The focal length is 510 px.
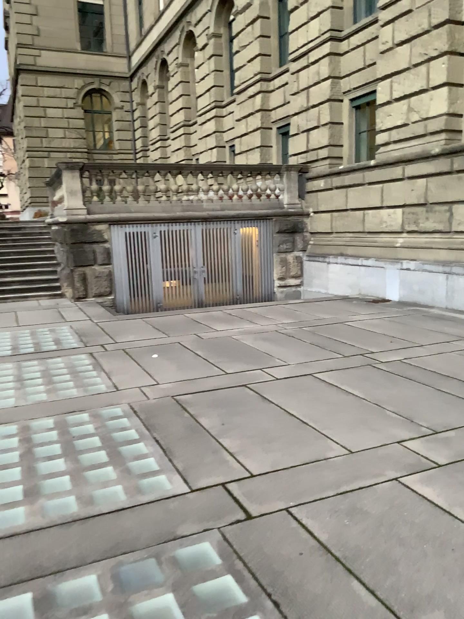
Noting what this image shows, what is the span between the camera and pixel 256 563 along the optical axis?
2301 millimetres

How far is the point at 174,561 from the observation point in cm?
235

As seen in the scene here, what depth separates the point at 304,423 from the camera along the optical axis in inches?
154

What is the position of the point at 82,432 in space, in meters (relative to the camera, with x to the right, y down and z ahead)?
(-1.11, 0.97, 3.82)

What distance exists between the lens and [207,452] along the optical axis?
3.47 meters

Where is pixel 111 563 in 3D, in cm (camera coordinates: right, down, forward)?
(-55, 119, 234)

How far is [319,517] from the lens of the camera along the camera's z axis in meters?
2.66

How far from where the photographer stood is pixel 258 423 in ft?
13.0

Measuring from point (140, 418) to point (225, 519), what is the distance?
5.25ft

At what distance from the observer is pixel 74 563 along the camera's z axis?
92.3 inches

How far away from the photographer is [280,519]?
2.64 m

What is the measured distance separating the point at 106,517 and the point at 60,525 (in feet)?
0.76

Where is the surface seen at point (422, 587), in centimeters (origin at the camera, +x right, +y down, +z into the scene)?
(80, 118, 213)

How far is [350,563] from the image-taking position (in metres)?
2.29

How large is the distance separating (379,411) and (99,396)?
2.43m

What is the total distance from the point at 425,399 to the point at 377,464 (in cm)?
135
